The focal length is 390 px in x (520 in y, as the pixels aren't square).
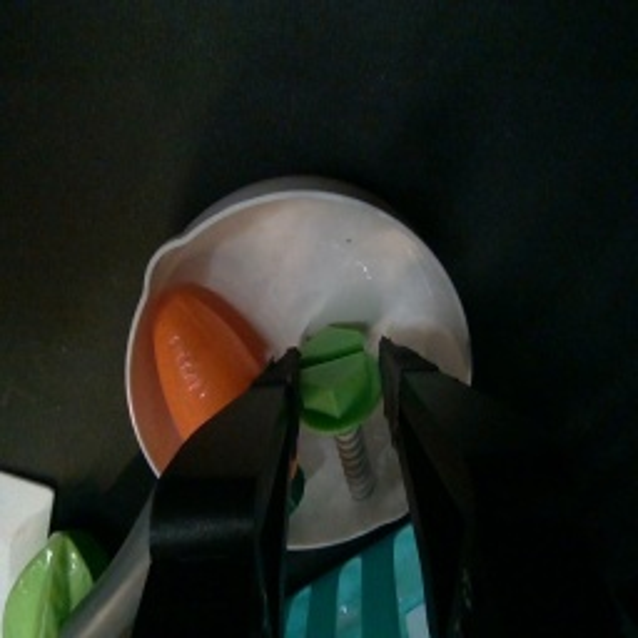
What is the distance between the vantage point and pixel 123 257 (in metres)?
0.135

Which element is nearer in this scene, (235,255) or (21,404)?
(235,255)

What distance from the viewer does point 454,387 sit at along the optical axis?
105mm

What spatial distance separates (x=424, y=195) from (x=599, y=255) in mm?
70

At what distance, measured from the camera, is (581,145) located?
0.127 meters

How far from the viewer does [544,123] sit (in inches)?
4.88

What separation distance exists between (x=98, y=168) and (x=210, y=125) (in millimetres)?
38

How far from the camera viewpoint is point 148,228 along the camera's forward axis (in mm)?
131

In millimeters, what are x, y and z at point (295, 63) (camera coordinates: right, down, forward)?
(-8, -56, 114)

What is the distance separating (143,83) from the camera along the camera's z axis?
0.374 feet

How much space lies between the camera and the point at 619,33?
115mm

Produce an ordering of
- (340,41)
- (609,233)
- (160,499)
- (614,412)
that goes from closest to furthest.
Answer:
(160,499), (340,41), (609,233), (614,412)

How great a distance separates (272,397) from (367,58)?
0.078 m

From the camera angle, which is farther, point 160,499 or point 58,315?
point 58,315

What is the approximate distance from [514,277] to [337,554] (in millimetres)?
133

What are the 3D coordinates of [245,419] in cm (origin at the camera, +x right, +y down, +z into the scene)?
(-1.9, 1.9, 9.6)

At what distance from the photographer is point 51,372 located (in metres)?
0.152
